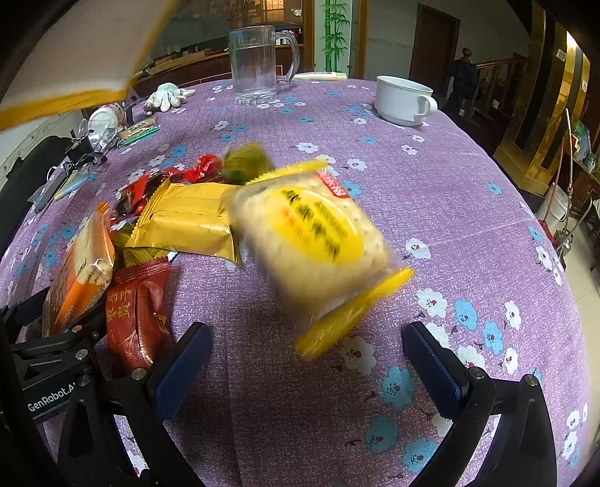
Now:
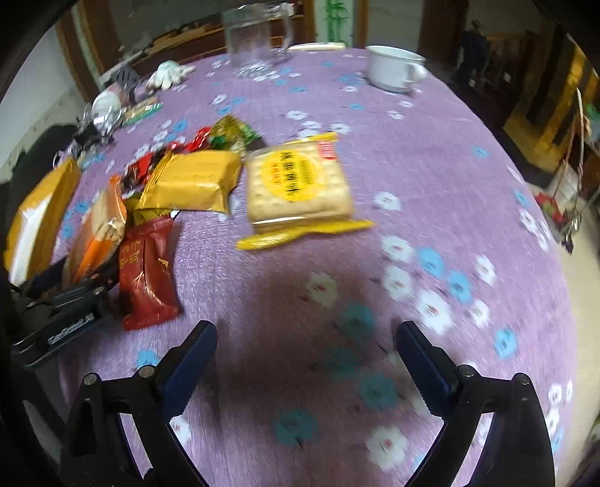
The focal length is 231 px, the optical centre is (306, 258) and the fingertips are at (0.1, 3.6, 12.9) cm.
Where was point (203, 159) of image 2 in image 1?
[207, 193]
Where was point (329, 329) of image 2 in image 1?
[367, 398]
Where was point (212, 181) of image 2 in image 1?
[221, 223]
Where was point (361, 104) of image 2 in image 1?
[373, 137]
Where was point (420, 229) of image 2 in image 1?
[452, 278]
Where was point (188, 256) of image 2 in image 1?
[190, 311]
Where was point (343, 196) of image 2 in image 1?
[379, 248]
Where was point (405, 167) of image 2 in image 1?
[428, 208]
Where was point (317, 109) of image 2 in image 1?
[328, 142]
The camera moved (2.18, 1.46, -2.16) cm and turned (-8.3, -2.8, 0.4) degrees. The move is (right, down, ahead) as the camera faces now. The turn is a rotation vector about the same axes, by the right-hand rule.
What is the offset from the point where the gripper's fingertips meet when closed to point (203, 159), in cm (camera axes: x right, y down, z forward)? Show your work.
In image 1: (207, 193)
Lens distortion: too large to triangulate
Depth: about 15.3 cm
Right of the camera: about -7.9 cm
Down from the camera: about -7.6 cm
From the fingertips = (right, down, depth) - fingertips = (-7.9, -7.6, 15.3) - (0.1, 3.6, 12.9) = (-8.0, -11.2, 2.4) cm
If I closed now, would that point be between the fingertips? no
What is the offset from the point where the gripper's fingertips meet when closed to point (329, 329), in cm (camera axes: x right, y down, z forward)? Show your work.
In image 1: (367, 398)
Lens distortion: too large to triangulate
Depth: about 12.1 cm
Right of the camera: about 1.3 cm
Down from the camera: about 3.9 cm
From the fingertips = (right, down, depth) - fingertips = (1.3, 3.9, 12.1) - (0.1, 3.6, 12.9) = (1.2, 0.3, -0.8) cm
If I closed now, would that point be between the fingertips? yes
